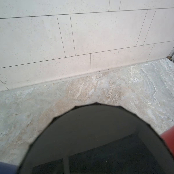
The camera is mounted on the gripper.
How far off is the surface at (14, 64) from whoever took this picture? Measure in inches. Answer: 13.6in.
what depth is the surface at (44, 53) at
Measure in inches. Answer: The camera is 13.5in from the surface at (44, 53).
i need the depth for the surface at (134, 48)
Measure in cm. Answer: Maybe 40.8cm.
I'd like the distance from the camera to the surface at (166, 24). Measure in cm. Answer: It's about 36.8cm away.
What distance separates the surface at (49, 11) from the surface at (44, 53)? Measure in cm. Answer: ~11.3cm
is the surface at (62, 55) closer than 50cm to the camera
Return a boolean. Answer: true
